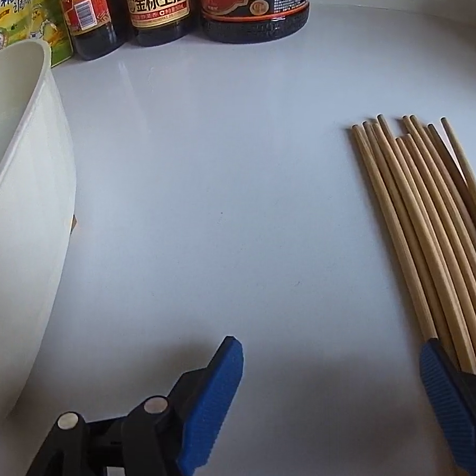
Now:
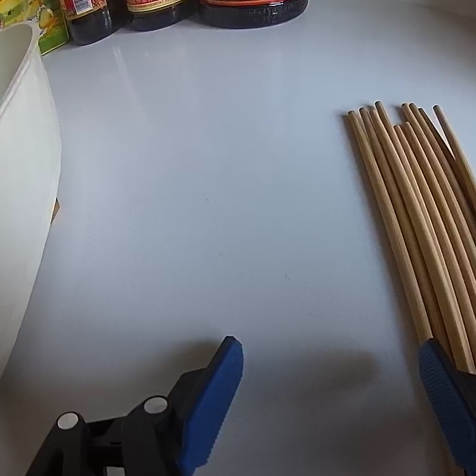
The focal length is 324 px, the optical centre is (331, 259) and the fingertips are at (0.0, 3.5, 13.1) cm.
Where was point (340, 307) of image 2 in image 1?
[348, 310]
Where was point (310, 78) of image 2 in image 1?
[314, 92]
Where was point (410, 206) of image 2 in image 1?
[412, 214]
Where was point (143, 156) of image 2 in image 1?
[155, 170]
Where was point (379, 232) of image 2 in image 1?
[383, 239]
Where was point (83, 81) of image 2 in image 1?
[90, 96]
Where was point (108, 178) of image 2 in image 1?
[123, 192]
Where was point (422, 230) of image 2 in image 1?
[424, 236]
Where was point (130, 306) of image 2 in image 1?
[146, 314]
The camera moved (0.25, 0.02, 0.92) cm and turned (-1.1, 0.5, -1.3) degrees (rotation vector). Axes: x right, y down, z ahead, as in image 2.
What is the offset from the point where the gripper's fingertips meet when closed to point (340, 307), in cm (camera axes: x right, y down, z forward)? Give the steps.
Same point in image 1: (348, 310)
Lens distortion: small
Without the rotation = (348, 310) rotated by (1.1, -0.5, 1.3) degrees = (344, 304)
Shift in x = 344 − 340 = 4 px, too small to triangulate
Depth by eye ≈ 13.7 cm
Right of the camera = (x − centre x) × depth ÷ focal length = (340 − 331) × 13.7 ÷ 324 = 0.4 cm
Down from the camera = (y − centre y) × depth ÷ focal length = (307 − 259) × 13.7 ÷ 324 = 2.0 cm
Offset = (right, down, depth) − fingertips = (0.4, 2.0, 13.7) − (0.0, 3.5, 13.1) = (0.4, -1.5, 0.6) cm
Between the fingers? maybe
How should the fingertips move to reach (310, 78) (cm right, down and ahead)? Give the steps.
Same point in image 1: (314, 92)
Lens distortion: too large to triangulate
Depth by eye ≈ 19.1 cm
Right of the camera ≈ -1.4 cm
Down from the camera ≈ -12.0 cm
Offset = (right, down, depth) − fingertips = (-1.4, -12.0, 19.1) − (0.0, 3.5, 13.1) = (-1.4, -15.5, 6.0) cm
Between the fingers? no
